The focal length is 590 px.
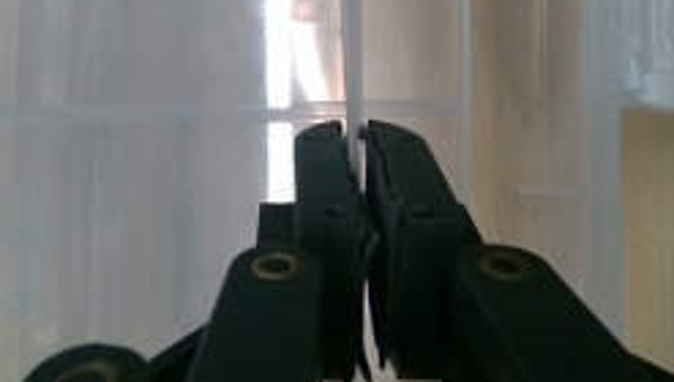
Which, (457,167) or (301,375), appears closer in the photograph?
(301,375)

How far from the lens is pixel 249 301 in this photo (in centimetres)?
7.0

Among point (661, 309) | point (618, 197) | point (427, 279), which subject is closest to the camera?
point (427, 279)

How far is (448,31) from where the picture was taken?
0.891 ft

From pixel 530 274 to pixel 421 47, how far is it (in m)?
0.214

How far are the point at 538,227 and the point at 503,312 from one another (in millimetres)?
212

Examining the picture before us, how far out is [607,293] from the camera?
17.7 centimetres

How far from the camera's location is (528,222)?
270mm

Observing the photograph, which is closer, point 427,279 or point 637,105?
point 427,279

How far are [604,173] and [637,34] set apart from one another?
0.040 m

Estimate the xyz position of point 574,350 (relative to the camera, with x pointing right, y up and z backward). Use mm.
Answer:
(24, -16, -63)

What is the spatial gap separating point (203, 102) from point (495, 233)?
0.502ft

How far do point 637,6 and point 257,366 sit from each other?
15.7 centimetres

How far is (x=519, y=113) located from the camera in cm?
26.8

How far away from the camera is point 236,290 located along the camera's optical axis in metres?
0.072

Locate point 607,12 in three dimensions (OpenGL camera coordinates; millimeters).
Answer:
(77, 51, -171)

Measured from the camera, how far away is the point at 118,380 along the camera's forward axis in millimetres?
60

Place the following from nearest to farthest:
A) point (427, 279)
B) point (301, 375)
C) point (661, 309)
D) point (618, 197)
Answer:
point (301, 375)
point (427, 279)
point (618, 197)
point (661, 309)

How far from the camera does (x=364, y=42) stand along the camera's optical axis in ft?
0.915

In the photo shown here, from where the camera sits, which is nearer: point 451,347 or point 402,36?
point 451,347

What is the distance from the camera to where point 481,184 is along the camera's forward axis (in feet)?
0.896

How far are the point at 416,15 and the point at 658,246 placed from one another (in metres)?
0.144

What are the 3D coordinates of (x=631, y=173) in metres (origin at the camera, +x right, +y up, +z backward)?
(0.125, 0.008, -0.262)
